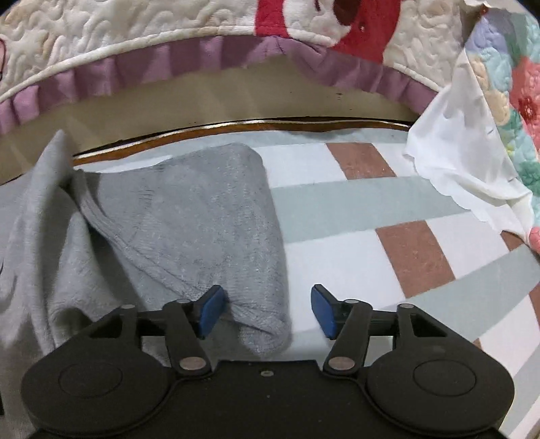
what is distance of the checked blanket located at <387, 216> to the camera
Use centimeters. around 22.4 cm
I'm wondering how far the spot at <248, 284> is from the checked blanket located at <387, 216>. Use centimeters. around 15.7 cm
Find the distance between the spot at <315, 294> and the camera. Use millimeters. around 122 mm
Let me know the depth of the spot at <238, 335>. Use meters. around 0.136 m
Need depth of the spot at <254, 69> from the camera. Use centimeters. around 23.2 cm
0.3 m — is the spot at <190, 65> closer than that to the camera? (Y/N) Y
